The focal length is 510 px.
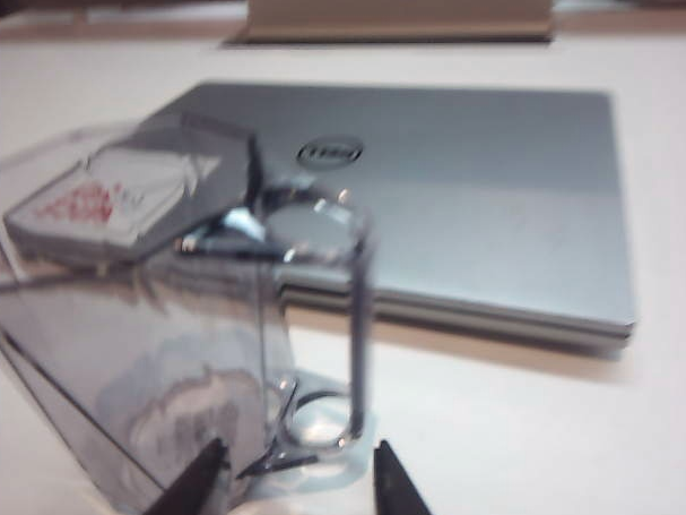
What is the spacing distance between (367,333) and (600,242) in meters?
0.109

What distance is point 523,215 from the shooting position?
0.243 meters

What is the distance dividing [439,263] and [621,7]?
0.536 metres

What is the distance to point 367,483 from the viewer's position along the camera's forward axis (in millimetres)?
168

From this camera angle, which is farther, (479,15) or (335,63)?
(479,15)

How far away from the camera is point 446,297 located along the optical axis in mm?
205

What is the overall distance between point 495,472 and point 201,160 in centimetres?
24.5

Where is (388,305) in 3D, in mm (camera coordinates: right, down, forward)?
(19, 20, 217)

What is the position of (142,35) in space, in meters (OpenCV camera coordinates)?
(-0.270, -0.299, 0.703)

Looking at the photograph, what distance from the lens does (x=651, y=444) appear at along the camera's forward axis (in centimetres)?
16.9

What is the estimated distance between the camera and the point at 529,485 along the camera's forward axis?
0.163m

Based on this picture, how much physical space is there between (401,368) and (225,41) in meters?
0.560

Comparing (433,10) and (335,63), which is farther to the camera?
(433,10)

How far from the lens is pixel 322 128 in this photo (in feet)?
1.128

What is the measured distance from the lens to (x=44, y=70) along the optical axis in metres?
0.608

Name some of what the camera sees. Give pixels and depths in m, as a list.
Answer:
- laptop (458,181): 0.273 m

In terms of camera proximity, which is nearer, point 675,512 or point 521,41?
point 675,512

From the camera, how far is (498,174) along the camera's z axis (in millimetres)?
274
